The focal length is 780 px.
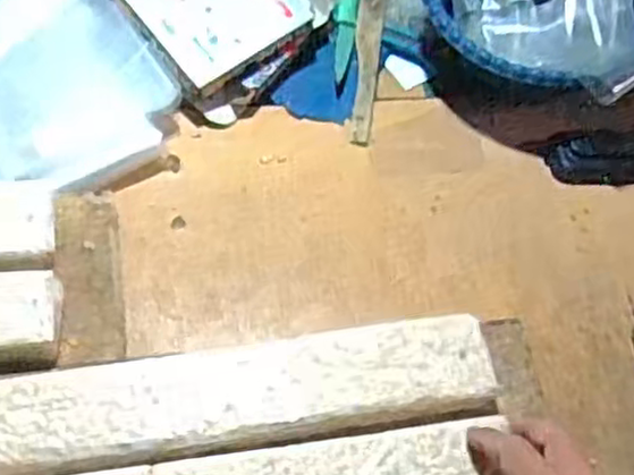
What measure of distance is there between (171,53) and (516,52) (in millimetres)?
321

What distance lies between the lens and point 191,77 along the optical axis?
716 mm

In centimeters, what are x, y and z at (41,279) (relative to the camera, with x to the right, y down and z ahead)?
(-20.4, 3.1, 56.7)

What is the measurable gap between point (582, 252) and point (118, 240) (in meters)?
0.404

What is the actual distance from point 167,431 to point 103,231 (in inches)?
8.06

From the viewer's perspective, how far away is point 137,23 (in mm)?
720

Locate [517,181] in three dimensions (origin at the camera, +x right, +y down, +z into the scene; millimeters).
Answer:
(186, -51, 755)

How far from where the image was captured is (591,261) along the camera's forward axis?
705mm

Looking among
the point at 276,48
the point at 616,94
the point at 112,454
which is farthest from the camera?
the point at 276,48

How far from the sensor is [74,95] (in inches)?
27.41

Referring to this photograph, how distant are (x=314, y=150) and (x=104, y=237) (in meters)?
0.219

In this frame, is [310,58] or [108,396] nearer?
[108,396]

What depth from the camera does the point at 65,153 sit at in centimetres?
67.0

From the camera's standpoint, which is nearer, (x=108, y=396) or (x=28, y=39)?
(x=108, y=396)

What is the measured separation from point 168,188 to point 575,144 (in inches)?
14.83

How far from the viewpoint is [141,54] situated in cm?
71.4

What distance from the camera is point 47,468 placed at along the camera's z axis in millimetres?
485

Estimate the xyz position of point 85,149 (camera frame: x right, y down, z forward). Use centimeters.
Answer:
(-19.9, -7.6, 67.1)

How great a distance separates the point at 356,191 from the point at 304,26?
166 millimetres

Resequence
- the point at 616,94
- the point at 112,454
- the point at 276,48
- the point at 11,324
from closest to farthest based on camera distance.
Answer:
the point at 112,454 < the point at 11,324 < the point at 616,94 < the point at 276,48

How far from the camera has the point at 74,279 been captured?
1.988 ft

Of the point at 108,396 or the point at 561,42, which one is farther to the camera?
the point at 561,42

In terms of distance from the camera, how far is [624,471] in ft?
1.964
